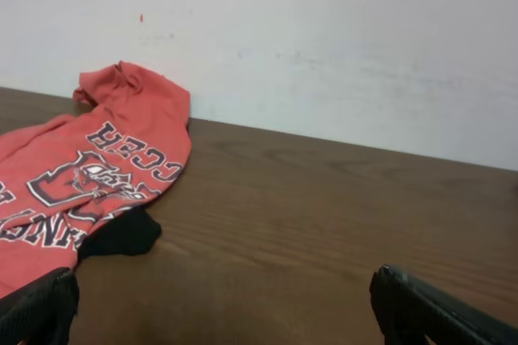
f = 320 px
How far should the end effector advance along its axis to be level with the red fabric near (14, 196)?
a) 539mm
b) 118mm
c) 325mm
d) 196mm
d)
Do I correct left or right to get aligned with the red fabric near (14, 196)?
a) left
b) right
a)
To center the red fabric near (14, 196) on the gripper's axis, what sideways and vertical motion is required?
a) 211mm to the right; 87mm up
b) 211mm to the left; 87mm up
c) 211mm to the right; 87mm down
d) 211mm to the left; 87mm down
d)
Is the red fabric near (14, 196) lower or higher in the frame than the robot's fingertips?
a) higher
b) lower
a)
